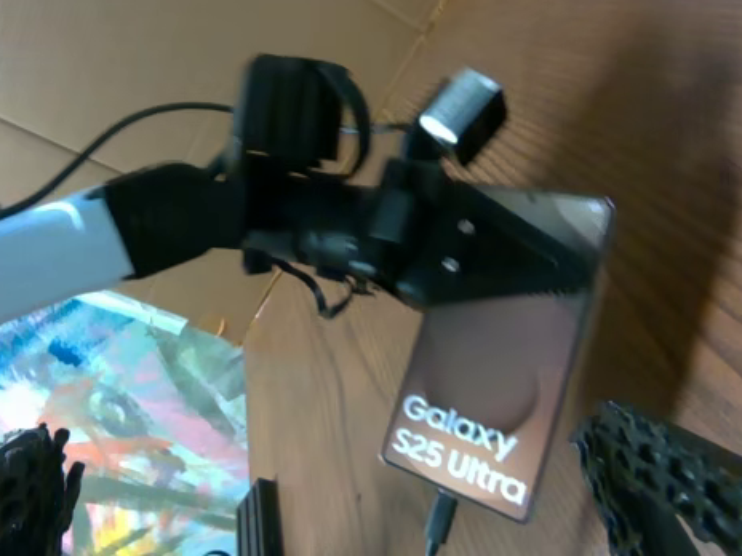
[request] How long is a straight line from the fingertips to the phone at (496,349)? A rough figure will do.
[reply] Around 0.19 m to the phone at (496,349).
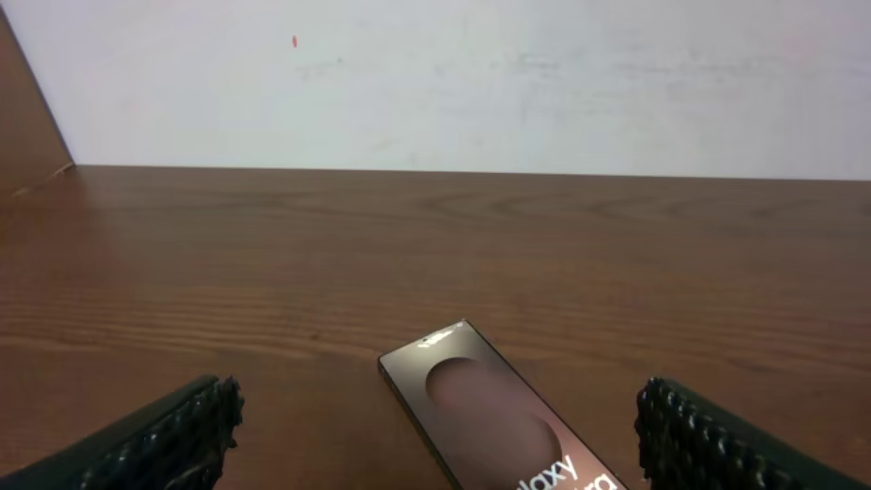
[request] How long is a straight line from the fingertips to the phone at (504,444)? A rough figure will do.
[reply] Around 0.18 m to the phone at (504,444).
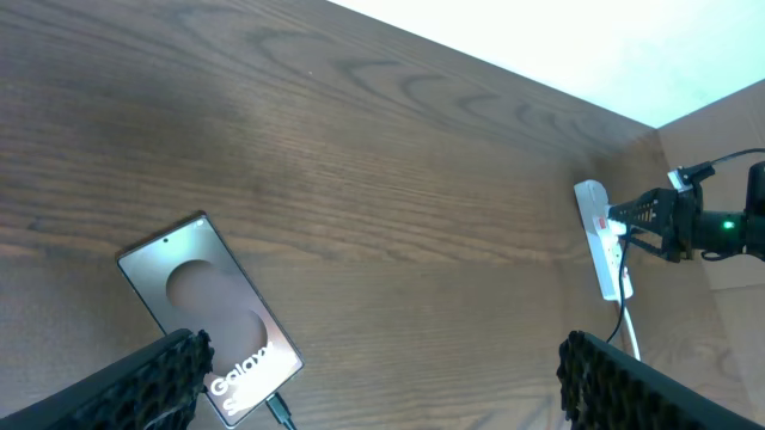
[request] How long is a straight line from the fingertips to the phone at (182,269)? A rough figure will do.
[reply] Around 0.28 m to the phone at (182,269).
